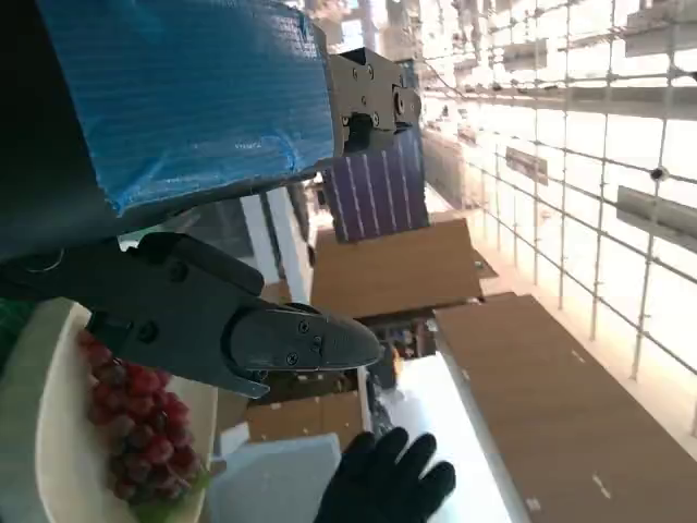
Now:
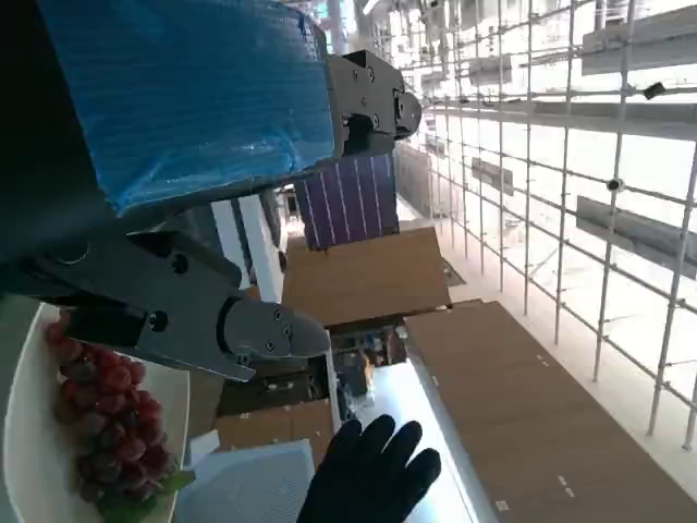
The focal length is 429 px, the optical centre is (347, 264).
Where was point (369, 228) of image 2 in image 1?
[398, 221]
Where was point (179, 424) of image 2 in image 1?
[206, 424]
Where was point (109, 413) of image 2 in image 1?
[138, 415]
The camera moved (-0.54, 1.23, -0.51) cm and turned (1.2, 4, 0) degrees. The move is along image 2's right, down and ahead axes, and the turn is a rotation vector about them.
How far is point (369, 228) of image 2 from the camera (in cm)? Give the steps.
In image 1: (398, 221)
Lens distortion: small
With the camera's turn undone = (398, 221) rotated by (-1.2, -4, 0) degrees = (368, 230)
Shift in y = 230 - 228 = 2 px, too small to triangulate
Depth by eye: about 159.9 cm
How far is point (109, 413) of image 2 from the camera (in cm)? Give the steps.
In image 1: (138, 415)
Lens distortion: small
With the camera's turn undone = (138, 415) rotated by (-1.2, -4, 0) degrees = (98, 431)
Shift in y = 431 - 413 = 18 px
Pixels from centre = 431 - 264 = 167 px
Depth = (focal length * move down - pixels from centre * move ahead) / shift = (429 * 1.23 - 167 * (-0.51)) / 18 = (527.67 - (-85.17)) / 18 = 612.84 / 18 = 34.0 cm
